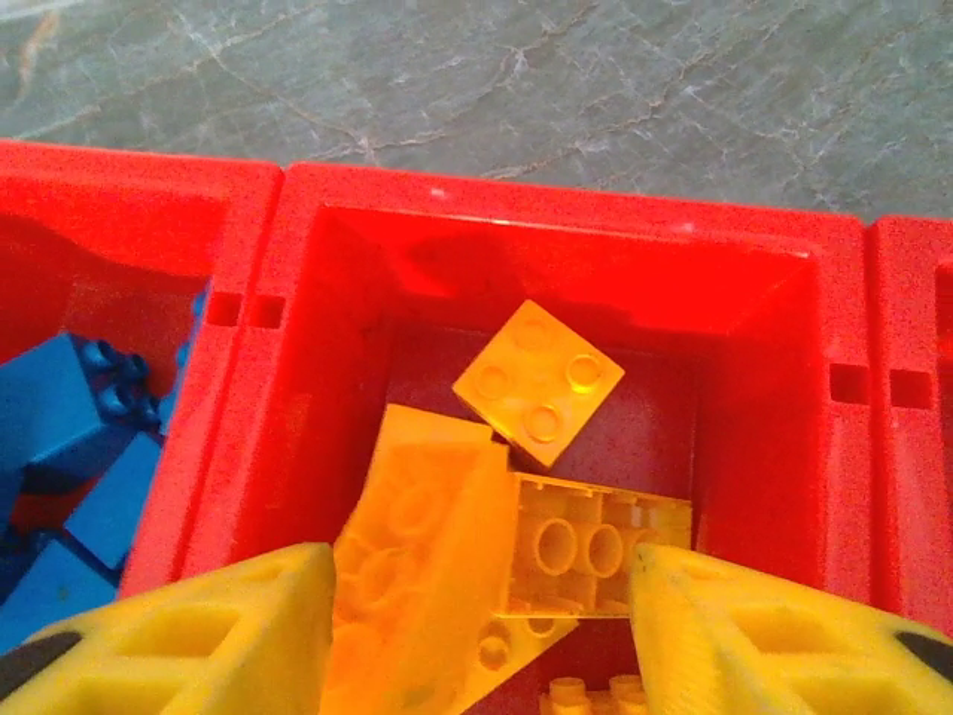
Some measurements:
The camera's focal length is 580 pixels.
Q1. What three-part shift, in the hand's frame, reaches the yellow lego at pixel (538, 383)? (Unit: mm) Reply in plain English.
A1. 14 millimeters right, 2 millimeters up and 59 millimeters forward to get there.

